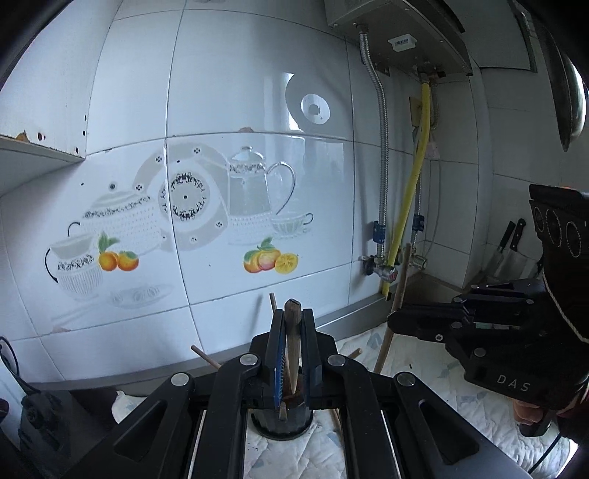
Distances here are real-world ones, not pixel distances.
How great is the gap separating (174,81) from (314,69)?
0.24 meters

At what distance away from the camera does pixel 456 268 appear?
21.49 inches

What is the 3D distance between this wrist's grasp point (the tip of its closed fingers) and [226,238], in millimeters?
230

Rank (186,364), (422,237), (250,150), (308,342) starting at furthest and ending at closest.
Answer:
(422,237) → (186,364) → (250,150) → (308,342)

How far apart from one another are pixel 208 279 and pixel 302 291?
0.18 metres

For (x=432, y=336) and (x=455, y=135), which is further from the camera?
(x=455, y=135)

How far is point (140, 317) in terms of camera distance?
286mm

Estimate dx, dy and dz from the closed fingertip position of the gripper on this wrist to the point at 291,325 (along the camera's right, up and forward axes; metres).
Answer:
(-0.002, -0.003, -0.010)

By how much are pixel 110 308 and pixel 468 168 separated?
833 mm

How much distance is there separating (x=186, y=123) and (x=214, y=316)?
0.30 m

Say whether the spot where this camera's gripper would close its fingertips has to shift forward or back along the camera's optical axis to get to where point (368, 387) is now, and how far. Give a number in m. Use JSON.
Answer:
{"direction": "back", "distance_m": 0.065}

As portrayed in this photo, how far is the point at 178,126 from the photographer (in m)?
0.24

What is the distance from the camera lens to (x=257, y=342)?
10.2 centimetres

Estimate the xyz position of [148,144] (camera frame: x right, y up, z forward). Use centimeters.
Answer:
(-19.4, 14.8, 22.9)

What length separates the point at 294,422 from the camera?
0.29 m

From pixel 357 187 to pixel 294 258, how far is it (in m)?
0.19

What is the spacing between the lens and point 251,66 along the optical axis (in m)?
0.26

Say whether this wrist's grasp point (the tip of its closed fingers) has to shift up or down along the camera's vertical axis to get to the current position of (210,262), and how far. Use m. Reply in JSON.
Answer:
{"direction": "up", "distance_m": 0.025}

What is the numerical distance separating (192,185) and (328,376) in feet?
0.96

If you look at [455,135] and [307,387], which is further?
[455,135]

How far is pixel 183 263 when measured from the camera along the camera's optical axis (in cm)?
30.3

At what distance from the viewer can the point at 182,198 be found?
27.8 centimetres

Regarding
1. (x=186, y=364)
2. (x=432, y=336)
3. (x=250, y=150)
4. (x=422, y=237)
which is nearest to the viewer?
(x=432, y=336)

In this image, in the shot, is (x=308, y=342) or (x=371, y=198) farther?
(x=371, y=198)

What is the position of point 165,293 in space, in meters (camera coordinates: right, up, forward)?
(-0.194, -0.056, 0.299)

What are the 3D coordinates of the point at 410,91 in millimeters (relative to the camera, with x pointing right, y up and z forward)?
(315, 450, 438)

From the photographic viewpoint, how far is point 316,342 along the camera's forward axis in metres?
0.09
